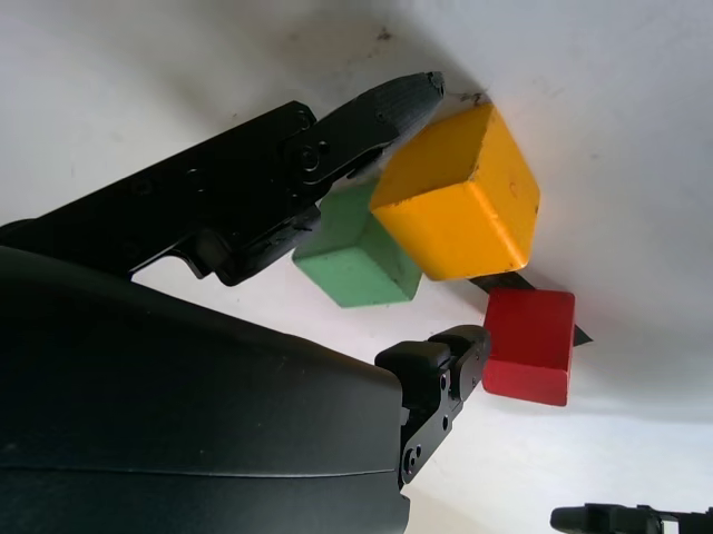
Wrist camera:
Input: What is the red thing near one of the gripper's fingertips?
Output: It's a red block.
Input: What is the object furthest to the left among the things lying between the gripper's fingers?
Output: A green block
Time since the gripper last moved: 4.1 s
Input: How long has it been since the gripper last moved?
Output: It has been 4.1 seconds since the gripper last moved.
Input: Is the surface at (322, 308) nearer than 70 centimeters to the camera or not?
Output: Yes.
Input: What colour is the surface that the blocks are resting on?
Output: White or pale grey
